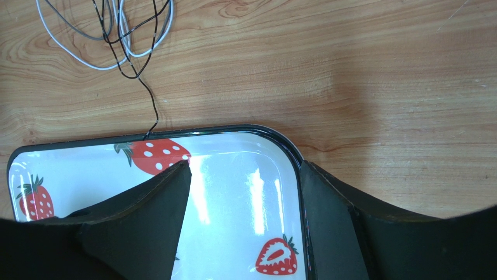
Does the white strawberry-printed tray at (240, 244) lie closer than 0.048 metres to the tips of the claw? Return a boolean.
false
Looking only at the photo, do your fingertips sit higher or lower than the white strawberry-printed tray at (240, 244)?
higher
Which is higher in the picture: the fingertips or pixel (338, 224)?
the fingertips
